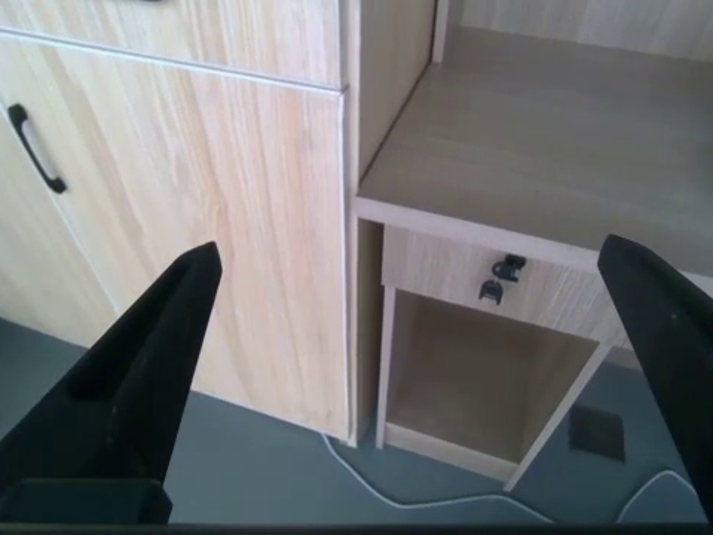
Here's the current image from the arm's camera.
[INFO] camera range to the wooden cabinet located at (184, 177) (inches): 22
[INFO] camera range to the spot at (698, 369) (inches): 4
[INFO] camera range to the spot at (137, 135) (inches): 21
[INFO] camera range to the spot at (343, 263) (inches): 23
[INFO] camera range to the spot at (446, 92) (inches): 25
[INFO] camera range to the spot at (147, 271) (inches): 29
